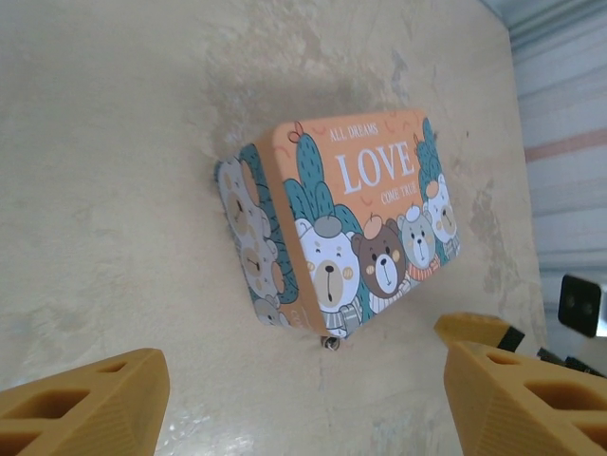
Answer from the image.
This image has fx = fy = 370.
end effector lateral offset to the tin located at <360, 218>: 38mm right
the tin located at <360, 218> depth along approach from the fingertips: 148mm
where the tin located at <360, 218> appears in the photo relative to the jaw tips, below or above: above
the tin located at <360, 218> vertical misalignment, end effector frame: 29mm down
